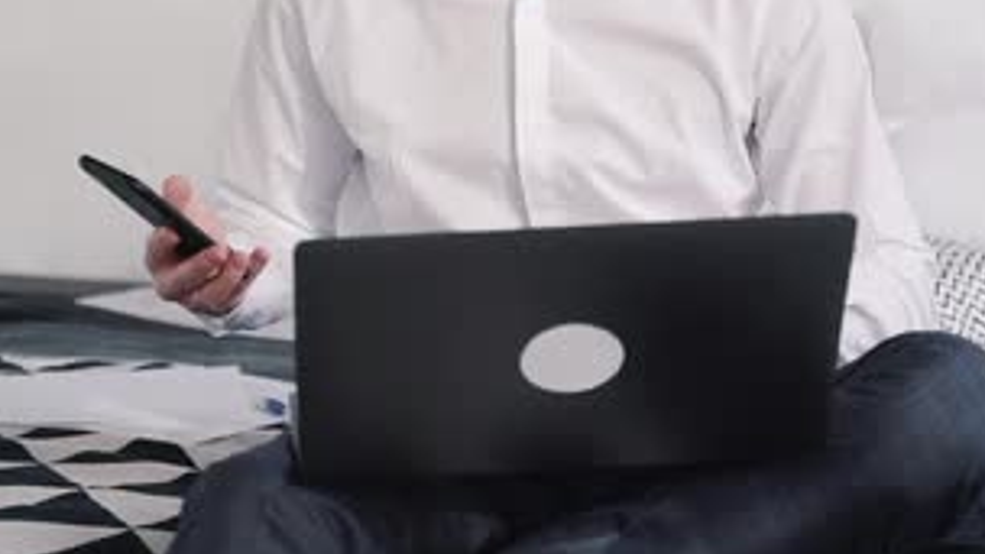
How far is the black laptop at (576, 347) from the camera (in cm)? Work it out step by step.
Endpoints: (294, 365), (840, 337)
Real span: about 37.5 cm
Apparent span = sqrt((840 - 294)^2 + (365 - 337)^2) = 547 px
Focal length: about 2540 px
Depth = focal length * real span / apparent span = 2540 * 37.5 / 547 = 174.1 cm
